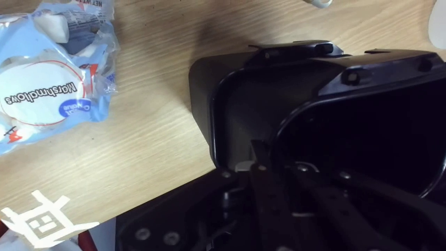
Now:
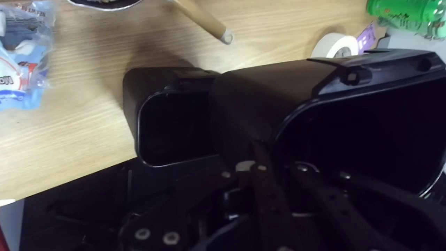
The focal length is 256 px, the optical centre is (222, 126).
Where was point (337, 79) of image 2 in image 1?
moved
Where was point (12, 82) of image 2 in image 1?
[75, 89]
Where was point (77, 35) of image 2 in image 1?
[141, 31]
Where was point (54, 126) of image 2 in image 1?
[129, 139]
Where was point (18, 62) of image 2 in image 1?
[80, 66]
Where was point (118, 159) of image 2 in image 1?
[199, 172]
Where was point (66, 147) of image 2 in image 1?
[143, 162]
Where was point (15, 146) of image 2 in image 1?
[93, 165]
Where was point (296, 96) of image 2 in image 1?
moved
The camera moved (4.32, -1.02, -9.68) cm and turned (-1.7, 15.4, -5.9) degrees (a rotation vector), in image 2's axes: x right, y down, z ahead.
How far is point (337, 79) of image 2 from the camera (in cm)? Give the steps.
Same point in image 1: it moved, so can't triangulate
Depth ≈ 15.8 cm
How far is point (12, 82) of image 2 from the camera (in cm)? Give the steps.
Same point in image 1: (75, 89)
Lens distortion: small
With the camera's turn undone = (75, 89) rotated by (1.7, -15.4, 5.9) degrees = (-31, 49)
Shift in x = -31 - 12 = -43 px
Pixels from centre = -31 - 222 = -253 px
Depth = (focal length · move right - pixels from centre · move ahead) / shift = (256 · 4.32 - (-253) · (-9.68)) / (-43) = (1105.92 - 2449.04) / (-43) = -1343.12 / (-43) = 31.2 cm
